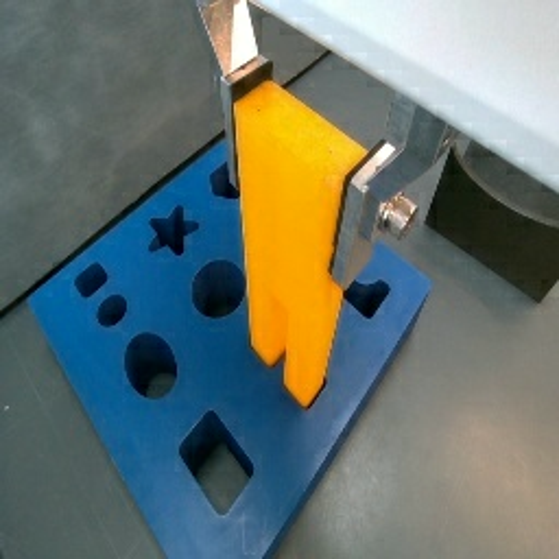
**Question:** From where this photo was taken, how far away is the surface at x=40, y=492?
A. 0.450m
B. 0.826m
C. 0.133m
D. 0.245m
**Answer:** D. 0.245m

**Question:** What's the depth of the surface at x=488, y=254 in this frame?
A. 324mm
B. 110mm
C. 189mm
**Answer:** A. 324mm

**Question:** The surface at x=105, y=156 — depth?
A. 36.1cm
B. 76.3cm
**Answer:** A. 36.1cm

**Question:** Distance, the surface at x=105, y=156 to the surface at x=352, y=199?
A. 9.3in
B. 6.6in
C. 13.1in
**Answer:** C. 13.1in

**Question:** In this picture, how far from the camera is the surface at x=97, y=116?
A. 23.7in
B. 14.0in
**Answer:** B. 14.0in

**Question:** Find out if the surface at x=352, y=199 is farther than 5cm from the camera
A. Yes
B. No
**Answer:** A. Yes

